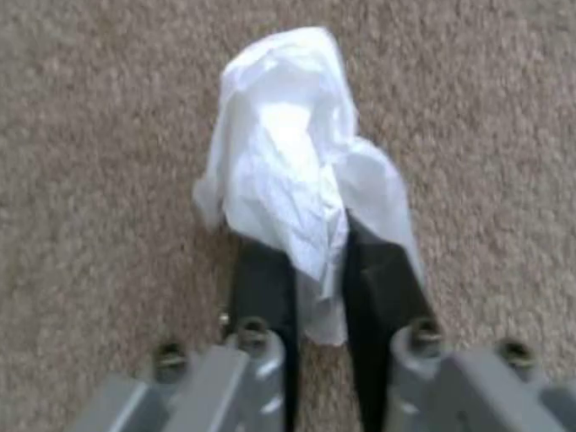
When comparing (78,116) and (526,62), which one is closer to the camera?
(78,116)

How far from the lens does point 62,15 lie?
123mm

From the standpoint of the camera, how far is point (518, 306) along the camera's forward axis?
0.514ft

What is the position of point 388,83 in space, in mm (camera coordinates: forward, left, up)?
(148, -35, 35)

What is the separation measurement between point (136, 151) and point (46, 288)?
1.57 inches

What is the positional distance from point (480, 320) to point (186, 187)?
112 millimetres

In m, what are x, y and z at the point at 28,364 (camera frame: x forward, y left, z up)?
(0.115, 0.075, -0.032)

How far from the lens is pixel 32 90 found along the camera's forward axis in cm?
12.0

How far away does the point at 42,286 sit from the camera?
0.385 feet

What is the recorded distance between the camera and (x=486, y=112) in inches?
6.19

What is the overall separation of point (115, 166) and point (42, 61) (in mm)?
30

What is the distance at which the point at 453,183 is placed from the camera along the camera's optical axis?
0.152 metres

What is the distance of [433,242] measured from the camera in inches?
5.88

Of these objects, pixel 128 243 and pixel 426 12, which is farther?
pixel 426 12

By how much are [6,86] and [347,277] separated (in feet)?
0.345

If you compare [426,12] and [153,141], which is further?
[426,12]

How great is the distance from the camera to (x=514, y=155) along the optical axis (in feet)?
0.523
